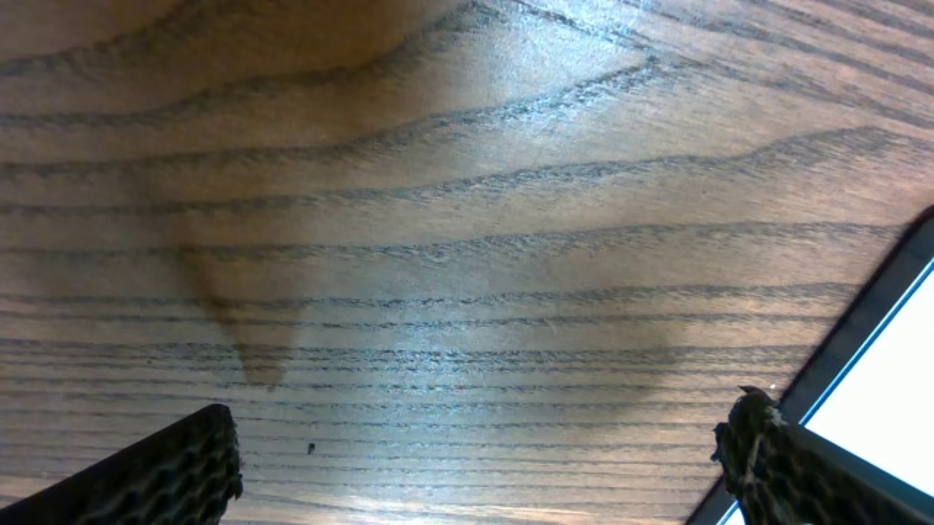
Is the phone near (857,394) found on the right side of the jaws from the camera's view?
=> yep
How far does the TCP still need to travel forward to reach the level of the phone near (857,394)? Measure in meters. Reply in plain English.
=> Something like 0.026 meters.
